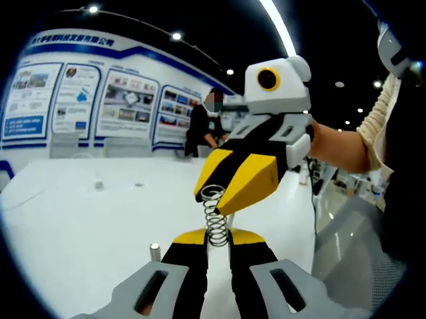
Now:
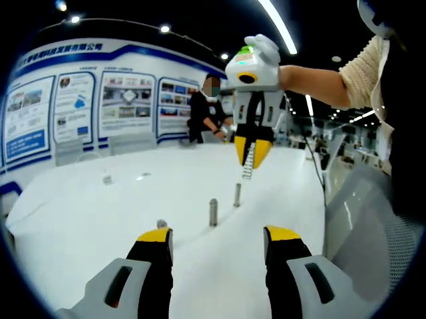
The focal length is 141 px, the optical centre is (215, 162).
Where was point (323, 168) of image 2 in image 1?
[316, 193]
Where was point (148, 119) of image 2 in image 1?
[146, 125]
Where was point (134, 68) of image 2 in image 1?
[141, 71]
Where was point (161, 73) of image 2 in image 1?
[166, 80]
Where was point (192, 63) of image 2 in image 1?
[198, 75]
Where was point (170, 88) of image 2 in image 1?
[172, 97]
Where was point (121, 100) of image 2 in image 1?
[123, 101]
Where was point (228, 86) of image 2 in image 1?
[229, 102]
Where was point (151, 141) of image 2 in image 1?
[147, 147]
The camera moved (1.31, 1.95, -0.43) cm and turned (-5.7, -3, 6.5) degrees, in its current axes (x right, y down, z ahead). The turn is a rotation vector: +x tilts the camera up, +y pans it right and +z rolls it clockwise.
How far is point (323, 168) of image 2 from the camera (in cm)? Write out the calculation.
Same point in image 1: (316, 193)
Lens distortion: too large to triangulate
Estimated depth ≈ 96.8 cm
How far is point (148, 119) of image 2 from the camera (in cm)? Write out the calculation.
Same point in image 1: (146, 125)
Lens distortion: too large to triangulate
Estimated depth ≈ 204.4 cm
